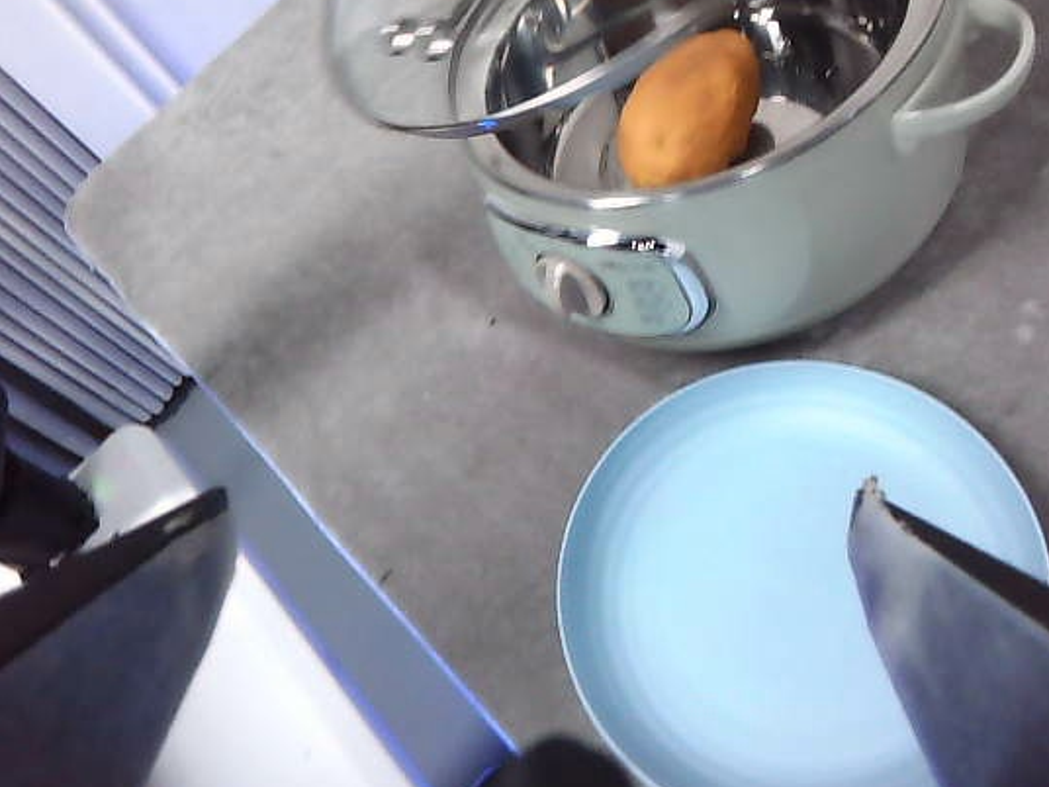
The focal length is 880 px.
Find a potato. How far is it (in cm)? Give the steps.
Location: (689, 108)
Edges: (614, 134), (759, 86)
Span in the image = √((759 − 614)² + (134 − 86)²) = 153 px
Physical span ≈ 7.5 cm
Depth = focal length × physical span ÷ span in the image = 880 × 7.5 ÷ 153 = 43.1 cm
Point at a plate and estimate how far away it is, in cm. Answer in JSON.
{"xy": [801, 582], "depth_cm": 38.4}
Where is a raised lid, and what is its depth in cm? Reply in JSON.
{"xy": [550, 0], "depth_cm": 49.0}
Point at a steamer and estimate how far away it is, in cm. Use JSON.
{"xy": [766, 169], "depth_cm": 34.5}
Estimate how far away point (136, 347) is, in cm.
166.2
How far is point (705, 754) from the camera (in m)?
0.36
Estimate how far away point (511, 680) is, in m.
0.41
